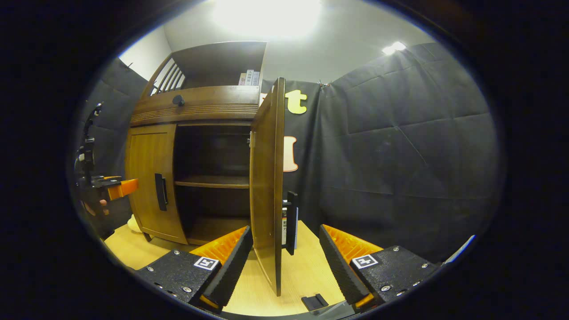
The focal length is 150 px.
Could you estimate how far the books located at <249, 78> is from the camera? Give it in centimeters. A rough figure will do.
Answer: 65 cm
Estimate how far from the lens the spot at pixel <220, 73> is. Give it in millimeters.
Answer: 686 mm
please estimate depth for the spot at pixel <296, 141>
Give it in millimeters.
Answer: 1139 mm
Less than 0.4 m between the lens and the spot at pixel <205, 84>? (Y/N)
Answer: N
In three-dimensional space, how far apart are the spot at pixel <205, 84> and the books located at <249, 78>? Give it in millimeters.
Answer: 305 mm
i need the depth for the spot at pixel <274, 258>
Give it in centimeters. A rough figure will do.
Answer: 16 cm
